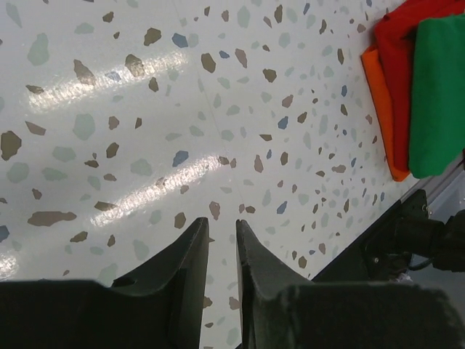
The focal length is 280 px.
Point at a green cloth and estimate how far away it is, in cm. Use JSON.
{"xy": [438, 85], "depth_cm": 36.5}
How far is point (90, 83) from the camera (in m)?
0.221
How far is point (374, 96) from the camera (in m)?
0.421
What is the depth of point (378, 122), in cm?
44.3
